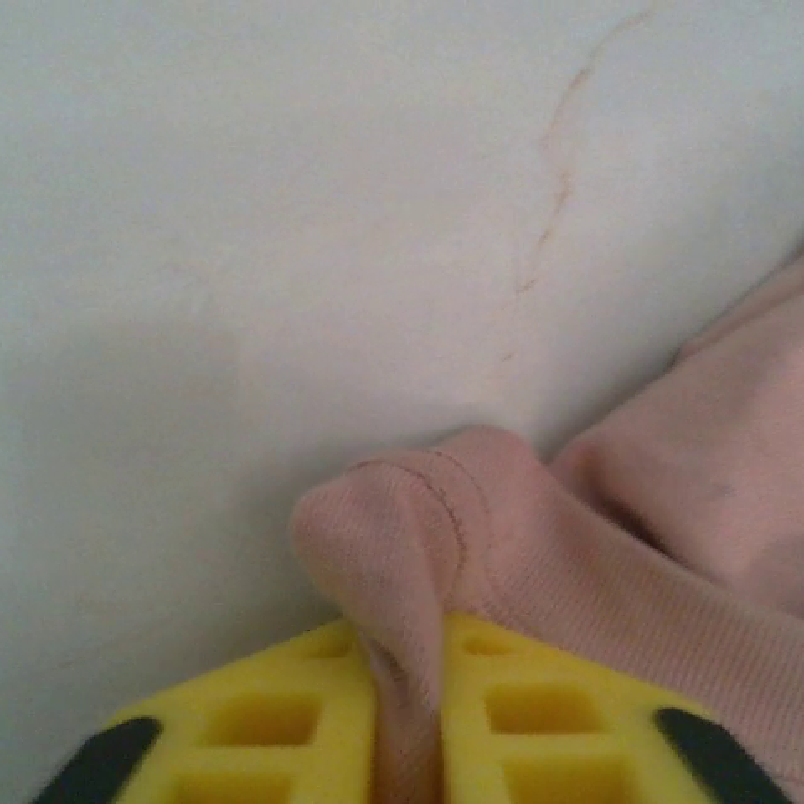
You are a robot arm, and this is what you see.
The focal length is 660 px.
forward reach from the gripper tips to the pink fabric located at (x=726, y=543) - 0.014 metres
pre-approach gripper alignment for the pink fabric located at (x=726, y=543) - Right by 0.050 metres / up by 0.007 metres
